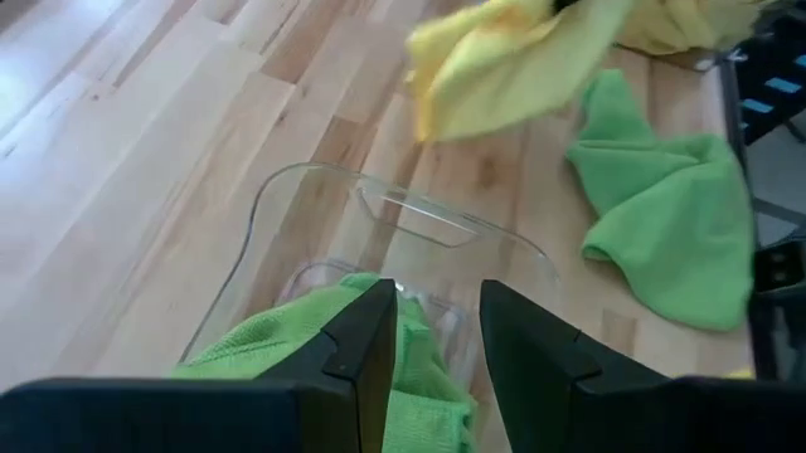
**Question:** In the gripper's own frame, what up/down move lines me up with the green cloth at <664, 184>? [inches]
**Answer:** Down 1.0 in.

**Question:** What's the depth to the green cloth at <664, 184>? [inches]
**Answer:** Roughly 13.5 in.

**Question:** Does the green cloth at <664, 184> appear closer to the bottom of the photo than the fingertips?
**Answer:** No.

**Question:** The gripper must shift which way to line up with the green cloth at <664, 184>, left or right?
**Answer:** Right.

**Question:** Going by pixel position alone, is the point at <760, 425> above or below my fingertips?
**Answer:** Below.

